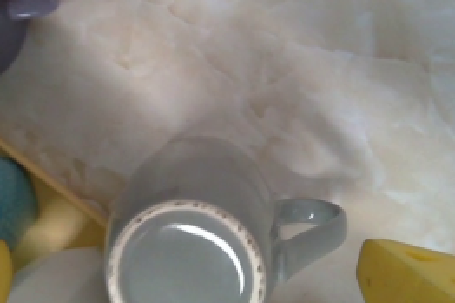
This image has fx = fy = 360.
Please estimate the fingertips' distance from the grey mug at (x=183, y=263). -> Roughly 2.4 centimetres.
